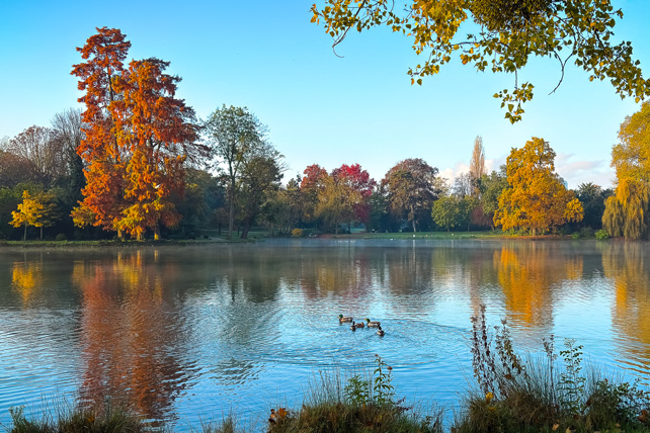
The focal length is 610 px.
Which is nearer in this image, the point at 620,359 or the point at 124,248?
the point at 620,359

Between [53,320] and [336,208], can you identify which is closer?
[53,320]

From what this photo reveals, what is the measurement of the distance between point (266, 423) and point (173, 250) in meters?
38.0

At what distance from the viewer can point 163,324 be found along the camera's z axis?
14182 mm

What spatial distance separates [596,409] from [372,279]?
1663 cm

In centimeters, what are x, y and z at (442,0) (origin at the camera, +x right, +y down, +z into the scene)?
(103, -188, 524)

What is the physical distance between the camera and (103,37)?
47594 mm

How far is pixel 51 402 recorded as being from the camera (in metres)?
8.44

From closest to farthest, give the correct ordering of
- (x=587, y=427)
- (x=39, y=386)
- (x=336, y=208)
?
(x=587, y=427), (x=39, y=386), (x=336, y=208)

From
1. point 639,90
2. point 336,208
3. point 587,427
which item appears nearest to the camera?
point 639,90

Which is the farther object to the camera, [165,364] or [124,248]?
[124,248]

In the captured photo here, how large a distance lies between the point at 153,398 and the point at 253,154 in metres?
53.8

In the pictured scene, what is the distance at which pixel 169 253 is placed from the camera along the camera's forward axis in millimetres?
40195

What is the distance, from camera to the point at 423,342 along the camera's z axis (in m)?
11.5

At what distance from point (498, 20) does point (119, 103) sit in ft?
150

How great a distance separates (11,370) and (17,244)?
40.6 m

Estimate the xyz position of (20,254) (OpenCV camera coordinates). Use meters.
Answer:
(-18.09, 2.30, 37.95)

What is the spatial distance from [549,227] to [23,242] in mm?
46166

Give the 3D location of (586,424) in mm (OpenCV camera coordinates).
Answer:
(2692, 2143, 5972)

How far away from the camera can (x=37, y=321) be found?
14.5 meters

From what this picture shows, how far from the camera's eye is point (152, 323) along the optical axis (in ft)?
47.0

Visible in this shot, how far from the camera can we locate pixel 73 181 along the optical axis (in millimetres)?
51322

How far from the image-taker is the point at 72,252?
40.6 meters
